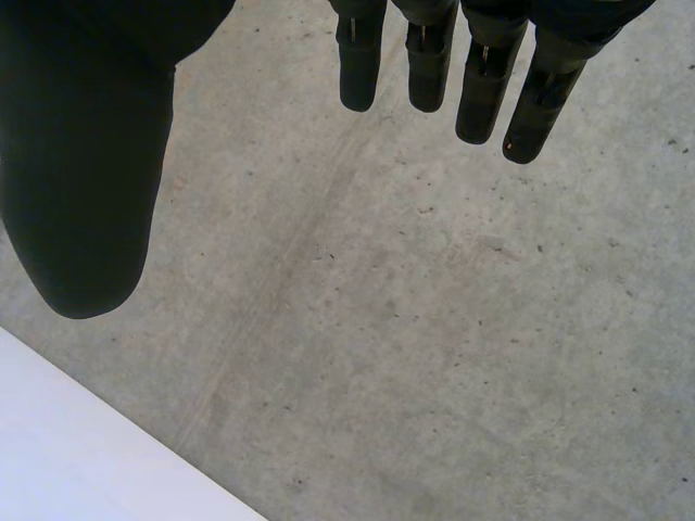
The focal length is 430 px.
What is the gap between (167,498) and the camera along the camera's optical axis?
2.043 ft

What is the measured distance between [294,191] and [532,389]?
505mm

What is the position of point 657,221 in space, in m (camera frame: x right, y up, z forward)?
(0.485, 0.054, 0.655)

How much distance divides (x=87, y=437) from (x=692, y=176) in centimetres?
102.3

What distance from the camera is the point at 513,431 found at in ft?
2.132

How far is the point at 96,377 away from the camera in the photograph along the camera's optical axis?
2.546ft

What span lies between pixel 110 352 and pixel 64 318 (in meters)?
0.120

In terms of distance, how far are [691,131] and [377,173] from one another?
494 millimetres

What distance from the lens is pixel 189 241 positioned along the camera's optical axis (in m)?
0.782

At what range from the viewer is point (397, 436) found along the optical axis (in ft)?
2.214

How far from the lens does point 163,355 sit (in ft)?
2.493

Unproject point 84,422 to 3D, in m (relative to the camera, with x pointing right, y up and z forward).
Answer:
(-0.421, -0.270, 0.688)

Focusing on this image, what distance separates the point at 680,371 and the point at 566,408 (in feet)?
0.566

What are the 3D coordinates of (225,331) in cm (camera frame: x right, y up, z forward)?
(-20.6, -13.0, 74.7)

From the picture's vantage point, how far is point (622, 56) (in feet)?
2.268

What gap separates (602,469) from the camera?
62.3cm

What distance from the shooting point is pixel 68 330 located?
0.799 meters

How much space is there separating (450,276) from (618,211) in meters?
0.280
